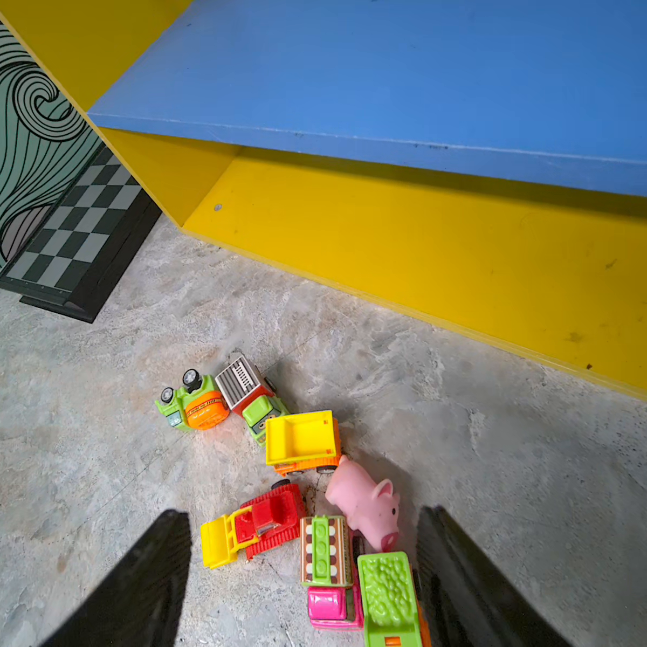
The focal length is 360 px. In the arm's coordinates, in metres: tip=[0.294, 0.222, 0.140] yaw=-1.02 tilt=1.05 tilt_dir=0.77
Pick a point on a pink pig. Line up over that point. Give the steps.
Pink pig: pixel (367, 502)
Where the gripper would land: (374, 541)
Gap right in the picture: about -0.001 m
Gap up in the picture: about 0.017 m
Picture right, in the arm's axes = (cos(yaw), sin(yaw)) = (cos(-1.02), sin(-1.02)) = (0.523, -0.852)
Picture up, in the arm's axes = (-sin(yaw), cos(yaw)) = (0.852, 0.523)
Move = gap right * picture right + gap up * picture up = -0.001 * (0.523, -0.852) + 0.017 * (0.852, 0.523) = (0.014, 0.010) m
New position = tip + move = (0.294, 0.222) + (0.014, 0.010) = (0.308, 0.232) m
Length of the move = sqrt(0.014^2 + 0.010^2) = 0.017 m
Lined up before the move (within 0.02 m)? 0.017 < 0.02, so yes
